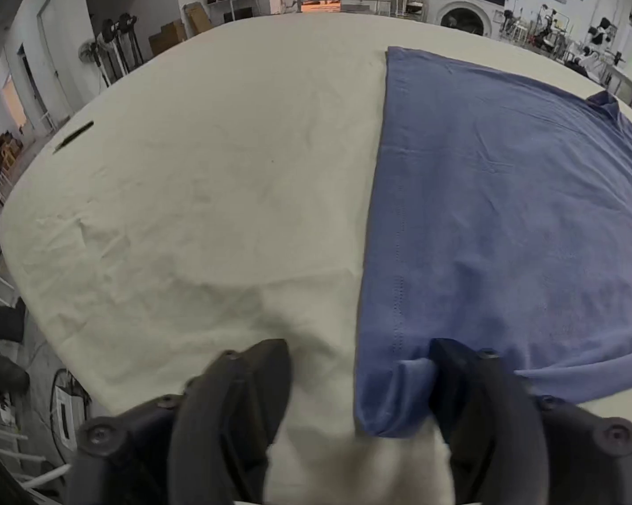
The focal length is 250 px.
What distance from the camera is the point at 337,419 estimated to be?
114 mm

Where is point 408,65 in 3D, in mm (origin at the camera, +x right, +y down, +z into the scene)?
(120, -262, 269)

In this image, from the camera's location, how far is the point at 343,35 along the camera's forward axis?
1.340 ft

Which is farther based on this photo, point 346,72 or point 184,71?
point 184,71

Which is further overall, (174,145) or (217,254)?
(174,145)

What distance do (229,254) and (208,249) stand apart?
0.017m

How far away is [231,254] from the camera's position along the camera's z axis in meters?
0.154

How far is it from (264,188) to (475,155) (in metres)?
0.177

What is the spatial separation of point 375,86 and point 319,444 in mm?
330

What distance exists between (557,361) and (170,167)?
34.0 cm

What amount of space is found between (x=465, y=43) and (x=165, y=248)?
0.755 m

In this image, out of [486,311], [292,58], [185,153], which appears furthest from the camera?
[292,58]

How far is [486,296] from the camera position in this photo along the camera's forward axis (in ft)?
0.410

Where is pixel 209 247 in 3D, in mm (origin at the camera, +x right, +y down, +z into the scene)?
(-71, -2, 158)

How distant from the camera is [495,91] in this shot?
23.4cm

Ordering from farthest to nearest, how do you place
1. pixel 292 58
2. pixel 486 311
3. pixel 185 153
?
1. pixel 292 58
2. pixel 185 153
3. pixel 486 311

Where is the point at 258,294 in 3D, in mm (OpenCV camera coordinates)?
(-33, 24, 140)

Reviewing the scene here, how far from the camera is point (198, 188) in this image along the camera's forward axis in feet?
0.600

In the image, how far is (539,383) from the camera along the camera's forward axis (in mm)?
98

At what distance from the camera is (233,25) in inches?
26.64

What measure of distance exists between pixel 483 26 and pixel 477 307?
2246 mm

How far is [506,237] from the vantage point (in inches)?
5.58
